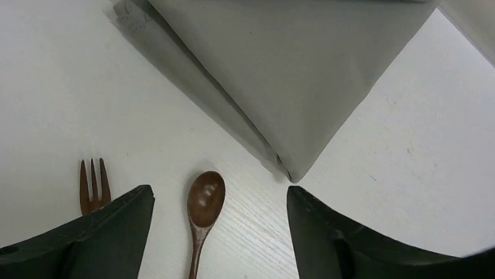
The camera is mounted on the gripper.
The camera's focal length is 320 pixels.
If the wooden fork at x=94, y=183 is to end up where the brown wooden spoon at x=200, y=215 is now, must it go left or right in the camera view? right
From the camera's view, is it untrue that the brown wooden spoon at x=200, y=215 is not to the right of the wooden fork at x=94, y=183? yes
